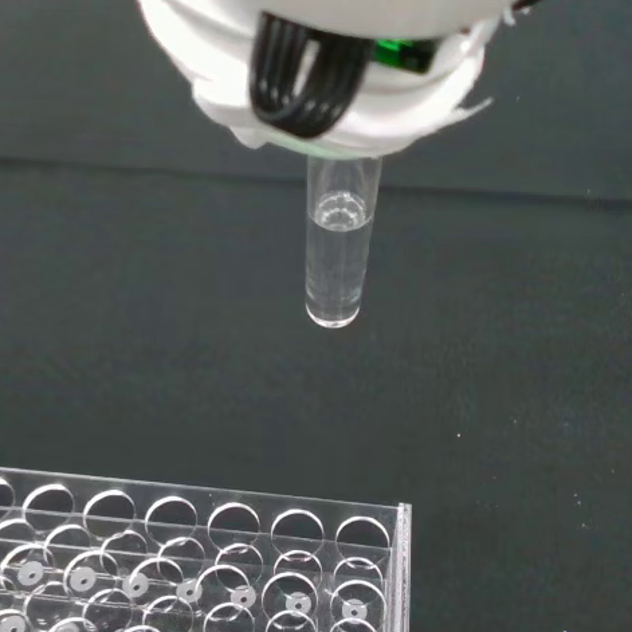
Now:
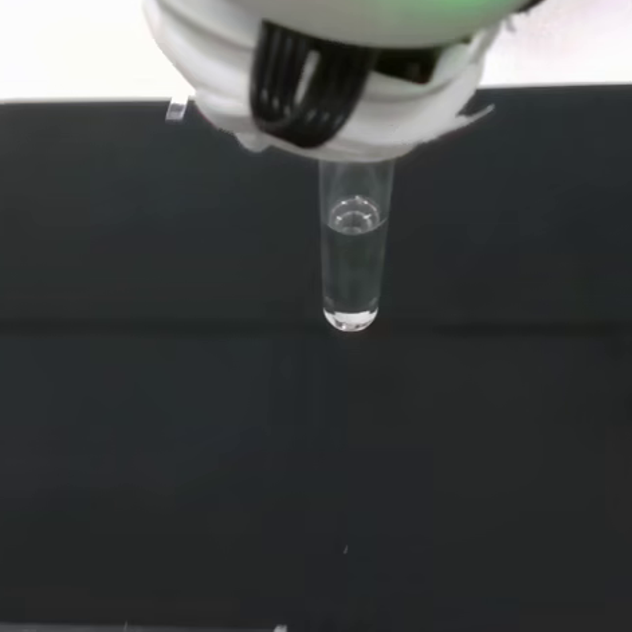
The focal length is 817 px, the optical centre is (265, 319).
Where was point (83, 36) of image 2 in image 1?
out of view
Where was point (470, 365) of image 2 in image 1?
[608, 248]
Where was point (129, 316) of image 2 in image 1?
[220, 173]
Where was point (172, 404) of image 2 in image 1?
[267, 267]
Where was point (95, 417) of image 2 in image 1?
[183, 275]
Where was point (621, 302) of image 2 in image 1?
out of view
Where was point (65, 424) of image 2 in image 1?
[149, 280]
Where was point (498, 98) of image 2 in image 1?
out of view
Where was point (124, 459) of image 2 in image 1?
[214, 320]
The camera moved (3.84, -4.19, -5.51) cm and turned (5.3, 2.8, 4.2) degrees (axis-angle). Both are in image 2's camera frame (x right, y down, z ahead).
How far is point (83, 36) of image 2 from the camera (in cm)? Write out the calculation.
In image 1: out of view, so can't triangulate
Depth by eye ~ 95.3 cm
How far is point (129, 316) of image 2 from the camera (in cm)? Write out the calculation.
In image 1: (220, 173)
Lens distortion: small
Corrected for the turn = (220, 173) rotated by (-5.3, -2.8, -4.2) degrees = (173, 255)
Parallax in y = 255 - 316 = -61 px
Pixels from centre = 255 - 319 = -64 px
Depth = (focal length * move down - pixels from centre * move ahead) / parallax = (817 * (-4.19) - (-64) * (-5.51)) / (-61) = (-3423.23 - 352.64) / (-61) = -3775.87 / (-61) = 61.9 cm
